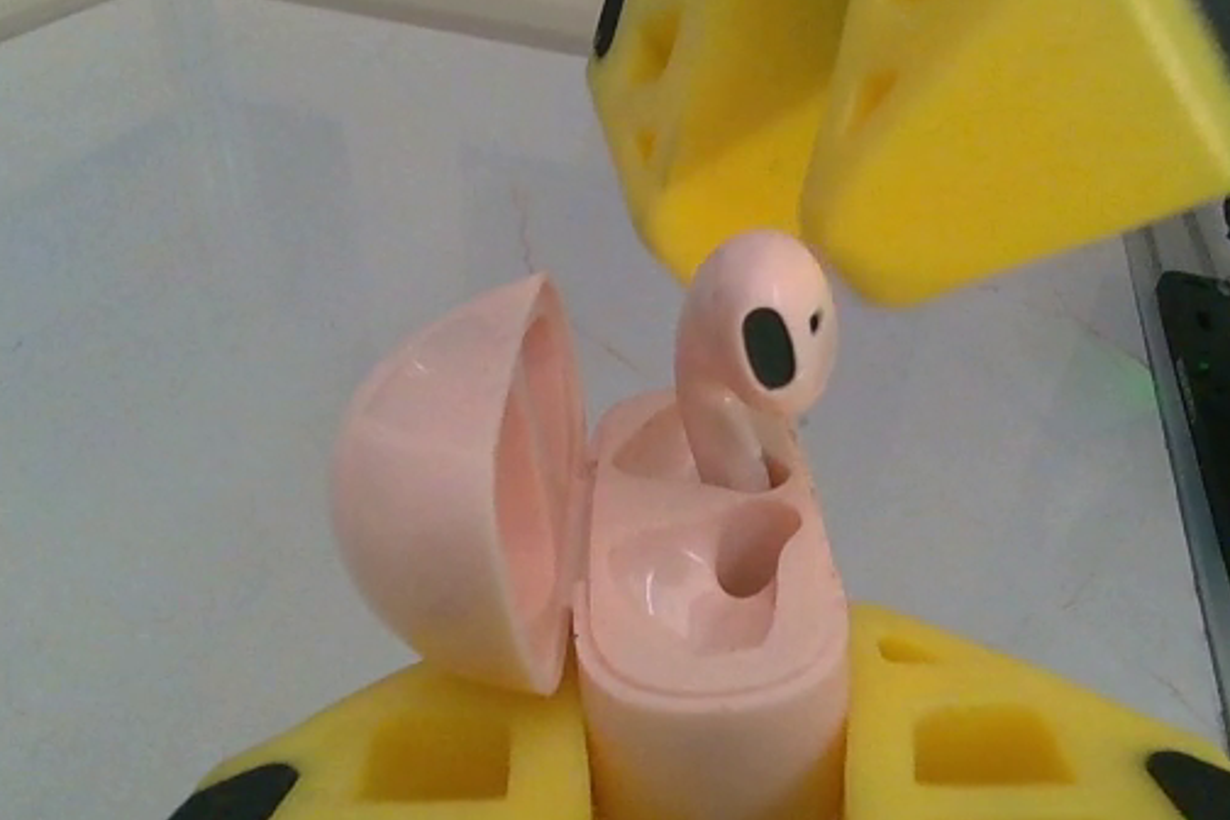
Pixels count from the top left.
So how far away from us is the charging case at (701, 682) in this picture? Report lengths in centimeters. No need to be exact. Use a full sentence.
The range from the camera to the charging case at (701, 682) is 7 cm.
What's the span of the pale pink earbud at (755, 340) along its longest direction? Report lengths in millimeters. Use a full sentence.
The longest visible dimension of the pale pink earbud at (755, 340) is 22 mm.
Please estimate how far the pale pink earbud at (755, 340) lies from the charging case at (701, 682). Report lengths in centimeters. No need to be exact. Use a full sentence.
The distance of the pale pink earbud at (755, 340) from the charging case at (701, 682) is about 3 cm.
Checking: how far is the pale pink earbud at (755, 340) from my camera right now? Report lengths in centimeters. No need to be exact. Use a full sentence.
From the viewpoint of this photo, the pale pink earbud at (755, 340) is 8 cm away.
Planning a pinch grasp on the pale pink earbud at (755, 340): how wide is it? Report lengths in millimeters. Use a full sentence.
In reality, the pale pink earbud at (755, 340) is 13 mm wide.
